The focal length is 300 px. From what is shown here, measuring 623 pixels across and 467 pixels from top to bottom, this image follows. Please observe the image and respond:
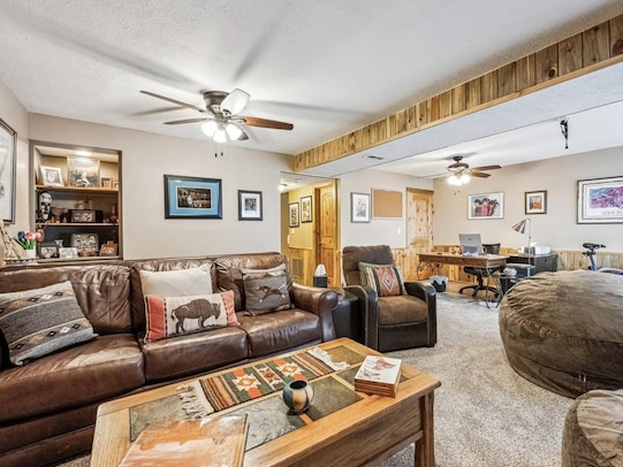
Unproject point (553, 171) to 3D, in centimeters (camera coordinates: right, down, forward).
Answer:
(444, -113, 515)

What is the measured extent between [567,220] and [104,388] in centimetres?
664

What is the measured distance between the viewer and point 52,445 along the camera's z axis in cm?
167

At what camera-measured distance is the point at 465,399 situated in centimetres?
207

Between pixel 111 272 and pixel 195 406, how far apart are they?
1.68m

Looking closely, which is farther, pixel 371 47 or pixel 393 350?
pixel 393 350

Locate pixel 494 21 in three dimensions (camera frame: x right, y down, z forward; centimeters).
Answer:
(110, -127, 170)

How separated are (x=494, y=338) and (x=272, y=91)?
342 centimetres

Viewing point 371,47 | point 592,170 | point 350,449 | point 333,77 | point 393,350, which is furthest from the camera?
point 592,170

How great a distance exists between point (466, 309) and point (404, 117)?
3.01 metres

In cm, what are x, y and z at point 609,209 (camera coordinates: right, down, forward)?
(486, -38, 450)

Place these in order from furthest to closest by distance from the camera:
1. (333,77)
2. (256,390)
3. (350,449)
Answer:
(333,77), (256,390), (350,449)

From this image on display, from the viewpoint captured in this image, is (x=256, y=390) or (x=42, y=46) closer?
(x=256, y=390)

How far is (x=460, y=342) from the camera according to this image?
10.2 feet

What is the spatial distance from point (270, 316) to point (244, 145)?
2781 millimetres

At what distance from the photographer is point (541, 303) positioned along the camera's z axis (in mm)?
2251

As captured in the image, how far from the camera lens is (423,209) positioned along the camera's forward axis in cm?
694

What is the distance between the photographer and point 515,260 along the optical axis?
16.1ft

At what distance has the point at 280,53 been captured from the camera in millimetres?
2122

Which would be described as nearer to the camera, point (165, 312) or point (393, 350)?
point (165, 312)

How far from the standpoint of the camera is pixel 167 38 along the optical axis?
201 cm

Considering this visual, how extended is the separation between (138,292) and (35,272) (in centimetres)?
65

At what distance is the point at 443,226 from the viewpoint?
6877mm
